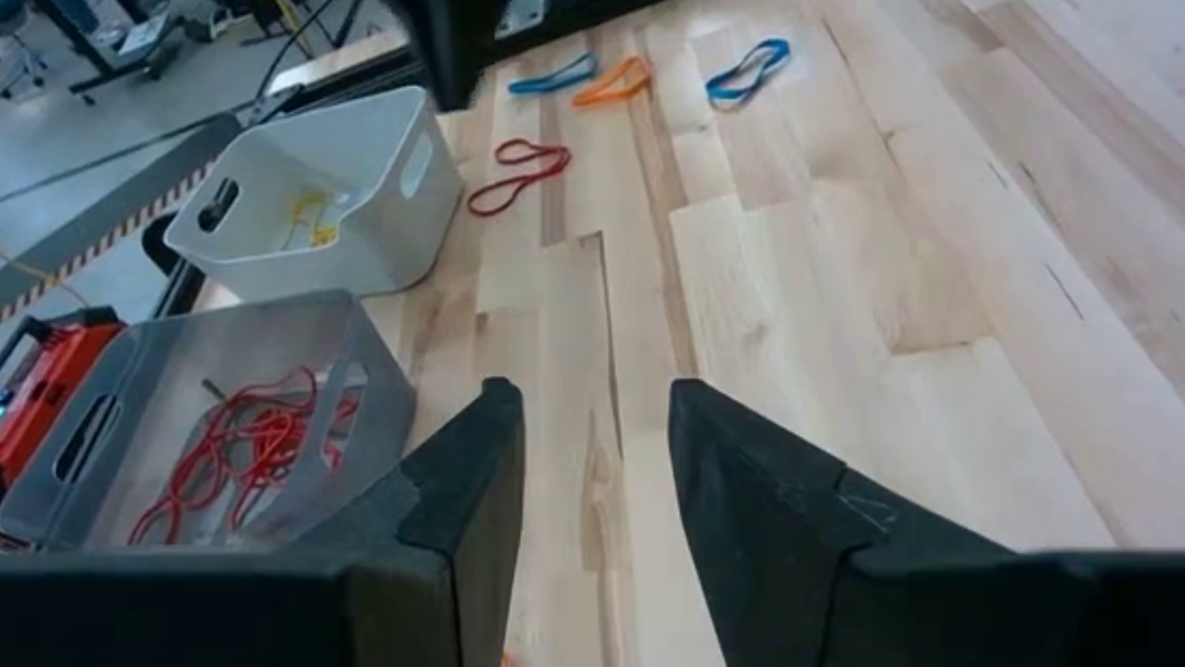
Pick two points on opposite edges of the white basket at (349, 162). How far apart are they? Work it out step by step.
Physical span ≈ 22.1 cm
Edge pixels: (171, 244), (460, 174)
Apparent span = sqrt((460 - 171)^2 + (244 - 174)^2) = 297 px
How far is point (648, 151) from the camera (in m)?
0.490
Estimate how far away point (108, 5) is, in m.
4.692
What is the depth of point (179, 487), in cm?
44.0
